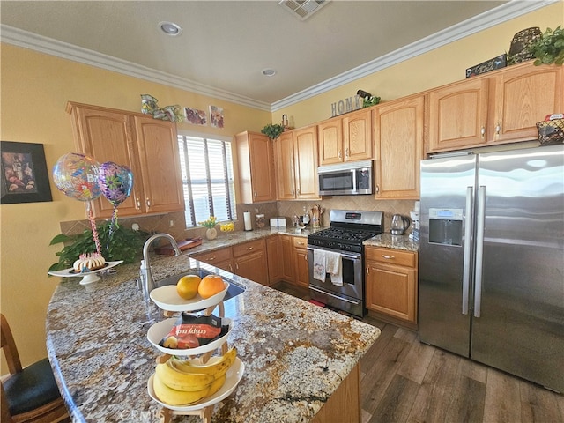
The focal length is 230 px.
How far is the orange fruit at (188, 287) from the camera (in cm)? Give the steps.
Edges: (188, 274), (188, 300)
Real size ≈ 9.8 cm
Apparent size = 300 - 274 = 26 px
Depth = focal length × real size / apparent size = 230 × 9.8 / 26 = 86.7 cm
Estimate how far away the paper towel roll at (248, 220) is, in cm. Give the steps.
Edges: (246, 211), (248, 231)
Real size ≈ 30.6 cm
Apparent size = √((248 - 246)² + (231 - 211)²) = 20 px
Depth = focal length × real size / apparent size = 230 × 30.6 / 20 = 351.9 cm
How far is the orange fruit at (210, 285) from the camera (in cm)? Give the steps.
Edges: (198, 294), (224, 281)
Real size ≈ 11.0 cm
Apparent size = √((224 - 198)² + (294 - 281)²) = 29 px
Depth = focal length × real size / apparent size = 230 × 11.0 / 29 = 87.2 cm
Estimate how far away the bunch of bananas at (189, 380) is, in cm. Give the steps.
Edges: (152, 374), (236, 361)
Real size ≈ 21.5 cm
Apparent size = √((236 - 152)² + (374 - 361)²) = 85 px
Depth = focal length × real size / apparent size = 230 × 21.5 / 85 = 58.2 cm
